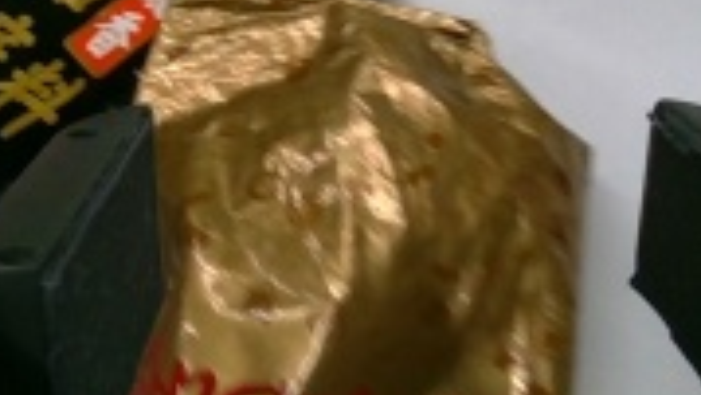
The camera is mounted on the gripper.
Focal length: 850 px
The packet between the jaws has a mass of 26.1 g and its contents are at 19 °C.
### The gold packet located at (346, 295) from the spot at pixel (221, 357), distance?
roughly 2.1 centimetres

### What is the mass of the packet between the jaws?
The packet's mass is 26.1 g.

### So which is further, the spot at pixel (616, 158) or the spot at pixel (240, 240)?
the spot at pixel (616, 158)

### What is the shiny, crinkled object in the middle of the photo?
It is a gold foil packet.

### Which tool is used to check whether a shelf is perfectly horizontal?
A spirit level

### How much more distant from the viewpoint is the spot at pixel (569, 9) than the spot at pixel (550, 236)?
roughly 5.1 centimetres

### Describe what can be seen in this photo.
A crinkled, shiny gold packet with some red markings near the bottom sits between two dark gripper jaws. Behind it at the upper left is something black printed with yellow characters and a red patch. The rest of the background is a plain, pale surface.

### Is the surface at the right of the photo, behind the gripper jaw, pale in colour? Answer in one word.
Yes

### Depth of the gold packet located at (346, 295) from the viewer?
roughly 13.0 centimetres

